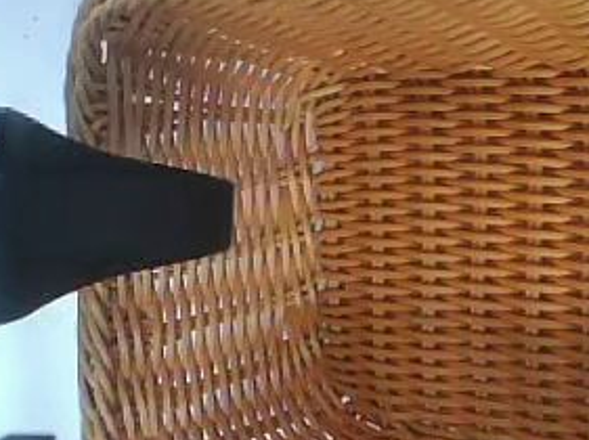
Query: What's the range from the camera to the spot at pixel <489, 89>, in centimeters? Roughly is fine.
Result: It's 32 cm away.
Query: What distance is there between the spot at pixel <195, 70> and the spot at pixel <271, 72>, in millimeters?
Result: About 26 mm apart.
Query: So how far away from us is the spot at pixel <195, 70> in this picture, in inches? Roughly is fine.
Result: That's 14 in.
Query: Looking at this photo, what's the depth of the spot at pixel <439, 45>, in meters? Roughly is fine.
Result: 0.31 m.
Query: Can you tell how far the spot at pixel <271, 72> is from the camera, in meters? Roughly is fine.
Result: Roughly 0.37 m from the viewpoint.
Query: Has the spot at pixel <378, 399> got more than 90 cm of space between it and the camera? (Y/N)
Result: N.
